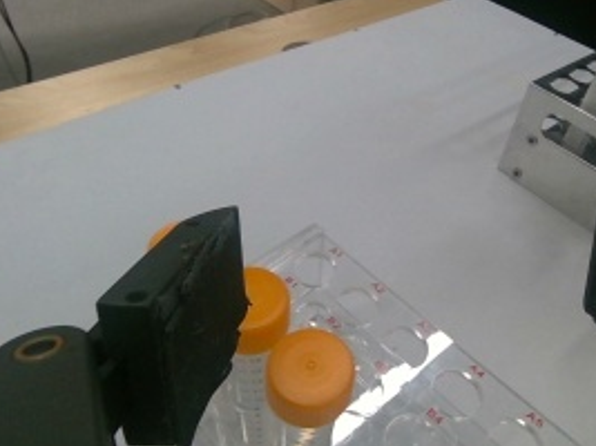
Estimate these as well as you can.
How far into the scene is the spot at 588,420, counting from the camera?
21.8cm.

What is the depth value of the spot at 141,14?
203.8cm.

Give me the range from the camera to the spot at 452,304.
26.7cm.

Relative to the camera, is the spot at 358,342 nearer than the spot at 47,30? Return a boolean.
True

